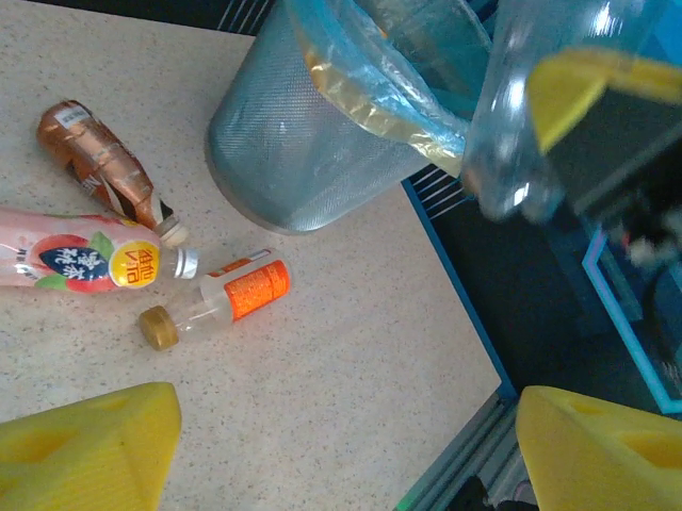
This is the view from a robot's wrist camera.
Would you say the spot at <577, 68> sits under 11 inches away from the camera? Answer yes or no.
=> Yes
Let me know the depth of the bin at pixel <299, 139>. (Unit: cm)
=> It's 40.8 centimeters away.
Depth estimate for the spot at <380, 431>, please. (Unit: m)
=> Looks like 0.528 meters.
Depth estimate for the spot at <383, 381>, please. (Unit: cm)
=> Maybe 56.2 centimeters.
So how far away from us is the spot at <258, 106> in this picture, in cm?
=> About 41.8 centimeters from the camera.
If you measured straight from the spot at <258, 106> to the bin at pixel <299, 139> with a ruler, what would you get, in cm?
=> I get 5.7 centimeters.
